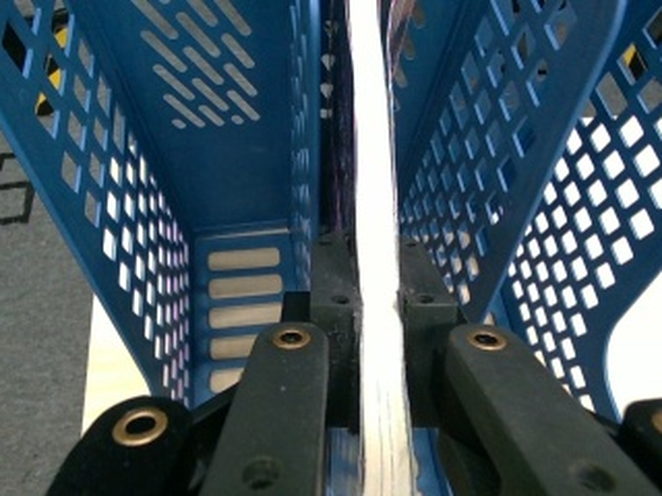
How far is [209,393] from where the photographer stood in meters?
0.323

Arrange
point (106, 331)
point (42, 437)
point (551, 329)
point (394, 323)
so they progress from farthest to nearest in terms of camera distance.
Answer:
point (42, 437)
point (106, 331)
point (551, 329)
point (394, 323)

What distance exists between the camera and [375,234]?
3.48 inches

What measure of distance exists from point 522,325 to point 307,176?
0.242 metres

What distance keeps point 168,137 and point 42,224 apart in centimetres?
97.6

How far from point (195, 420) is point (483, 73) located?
189 millimetres

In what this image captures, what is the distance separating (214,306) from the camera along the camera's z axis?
350mm

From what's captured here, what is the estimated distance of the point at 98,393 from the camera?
12.53 inches

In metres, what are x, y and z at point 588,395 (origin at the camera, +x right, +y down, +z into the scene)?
(0.158, 0.091, 0.275)

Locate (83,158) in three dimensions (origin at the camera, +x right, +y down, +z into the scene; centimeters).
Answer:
(-9.1, -3.3, 16.3)

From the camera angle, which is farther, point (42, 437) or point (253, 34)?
point (42, 437)

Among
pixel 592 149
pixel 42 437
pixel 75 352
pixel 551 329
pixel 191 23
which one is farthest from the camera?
pixel 75 352

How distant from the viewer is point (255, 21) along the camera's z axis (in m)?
0.203

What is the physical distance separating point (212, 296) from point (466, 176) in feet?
0.713

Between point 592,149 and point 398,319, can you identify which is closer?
point 398,319

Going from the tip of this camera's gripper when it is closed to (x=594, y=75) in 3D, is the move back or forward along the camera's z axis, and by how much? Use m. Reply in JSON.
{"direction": "forward", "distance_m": 0.019}

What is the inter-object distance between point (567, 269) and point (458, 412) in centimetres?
24.5

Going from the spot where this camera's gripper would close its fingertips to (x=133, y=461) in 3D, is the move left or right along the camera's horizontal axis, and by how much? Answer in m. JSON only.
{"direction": "left", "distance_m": 0.032}

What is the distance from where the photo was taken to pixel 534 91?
0.165m

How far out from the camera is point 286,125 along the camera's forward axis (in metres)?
0.266

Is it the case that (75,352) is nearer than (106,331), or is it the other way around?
(106,331)

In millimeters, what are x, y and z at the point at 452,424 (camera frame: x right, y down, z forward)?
(21, 30, 76)

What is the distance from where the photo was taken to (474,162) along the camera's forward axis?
21.5cm

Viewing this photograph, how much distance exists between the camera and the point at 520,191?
0.581 feet

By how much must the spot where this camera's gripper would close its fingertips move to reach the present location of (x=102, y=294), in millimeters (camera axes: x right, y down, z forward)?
(-97, 10, 58)

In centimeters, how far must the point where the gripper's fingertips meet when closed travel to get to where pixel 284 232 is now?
27.1

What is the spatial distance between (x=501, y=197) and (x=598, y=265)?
10.6 centimetres
